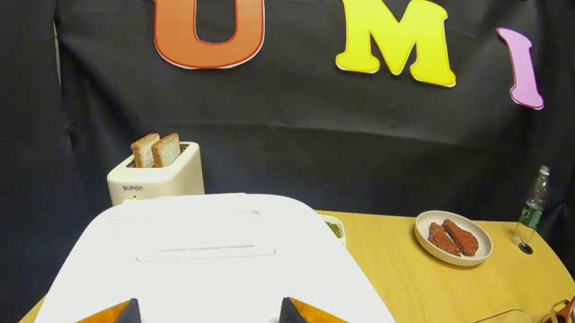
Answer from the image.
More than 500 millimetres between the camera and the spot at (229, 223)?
No.

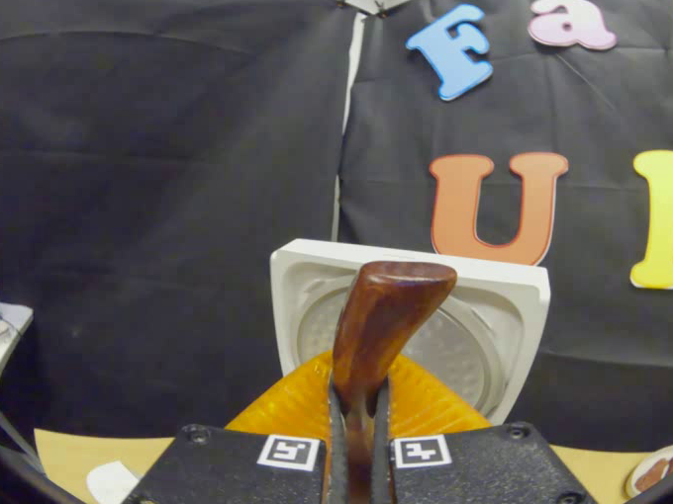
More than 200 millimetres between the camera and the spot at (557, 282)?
Yes.

